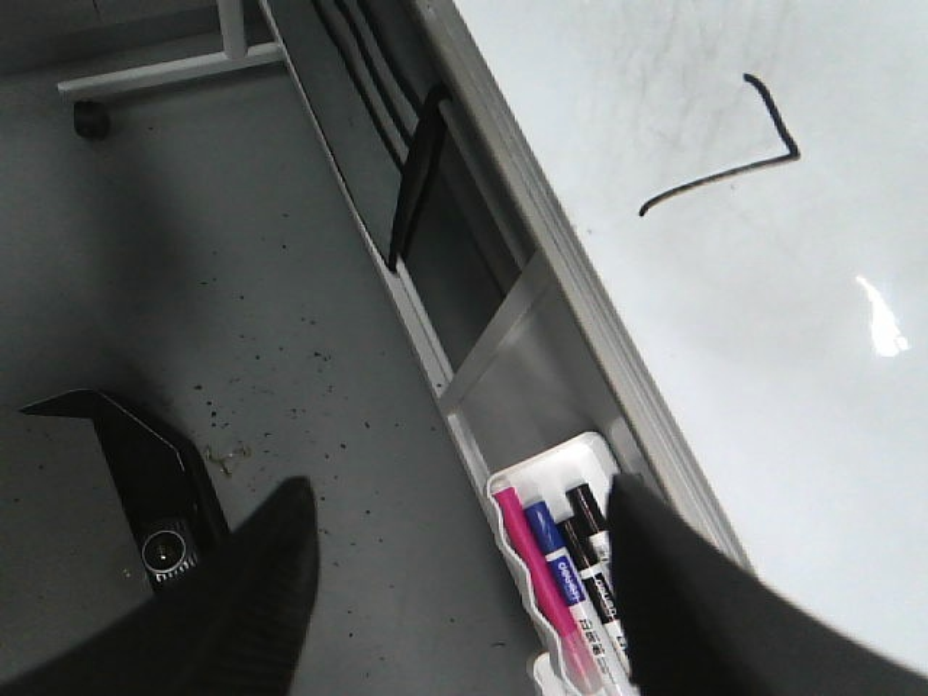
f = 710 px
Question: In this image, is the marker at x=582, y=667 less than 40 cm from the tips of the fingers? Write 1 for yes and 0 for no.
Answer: 1

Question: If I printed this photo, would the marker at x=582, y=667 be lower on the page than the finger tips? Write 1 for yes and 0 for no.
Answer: 1

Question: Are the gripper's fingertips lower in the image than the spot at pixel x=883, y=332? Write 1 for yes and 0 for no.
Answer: 1

